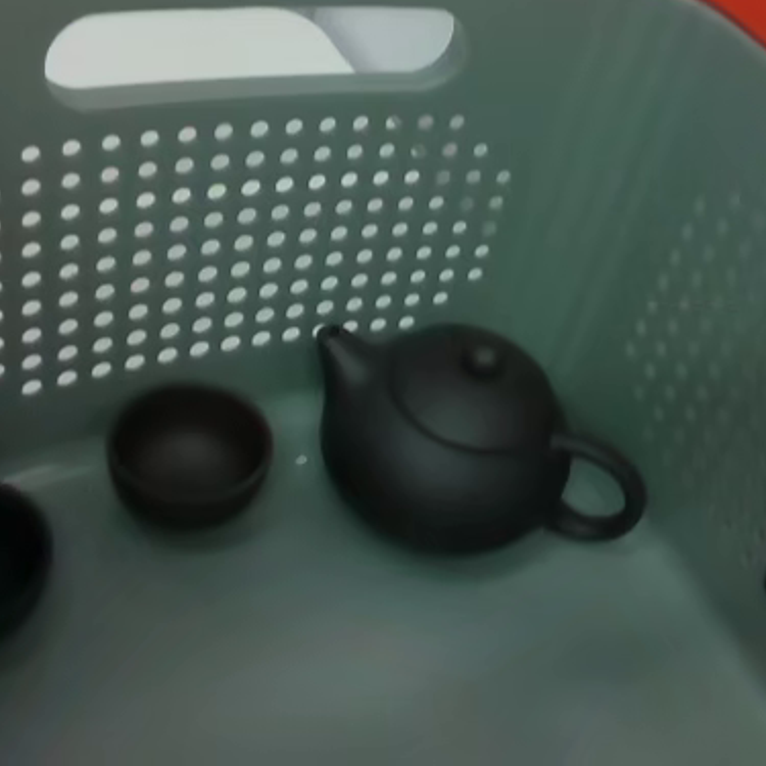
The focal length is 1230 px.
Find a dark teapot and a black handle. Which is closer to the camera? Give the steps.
Dark teapot: pixel (448, 448), depth ≈ 37.4 cm
Black handle: pixel (581, 525), depth ≈ 41.3 cm
Compare the depths: 37.4 < 41.3
Answer: dark teapot
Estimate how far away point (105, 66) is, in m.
0.54
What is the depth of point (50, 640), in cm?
34.8
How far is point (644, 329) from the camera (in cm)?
40.9
